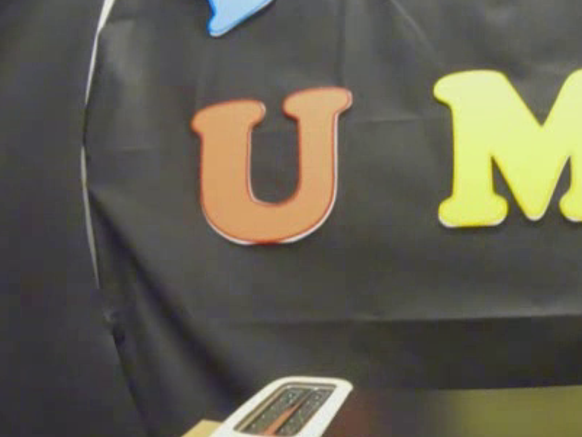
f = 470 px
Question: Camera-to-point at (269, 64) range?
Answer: 37.2 inches

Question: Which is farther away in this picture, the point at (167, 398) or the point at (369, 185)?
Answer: The point at (167, 398)

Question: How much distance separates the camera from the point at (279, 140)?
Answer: 36.5 inches

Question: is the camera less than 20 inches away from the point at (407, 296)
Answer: Nope

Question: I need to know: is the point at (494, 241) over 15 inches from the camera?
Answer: Yep

